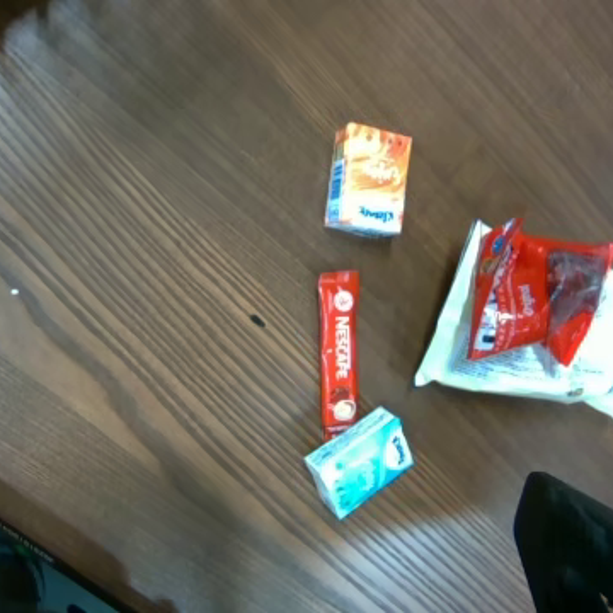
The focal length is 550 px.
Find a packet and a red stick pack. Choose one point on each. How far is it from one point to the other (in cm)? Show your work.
Packet: pixel (366, 189), depth ≈ 39.7 cm
Red stick pack: pixel (339, 283), depth ≈ 41.3 cm
Offset across the image ≈ 6.9 cm
Depth offset = 41.3 − 39.7 = 1.6 cm
Straight-line distance = √(offset across the image² + depth offset²) = √(6.9² + 1.6²) = 7.1 cm
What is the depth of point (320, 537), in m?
0.430
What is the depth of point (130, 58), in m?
0.372
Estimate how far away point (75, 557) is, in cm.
37.4
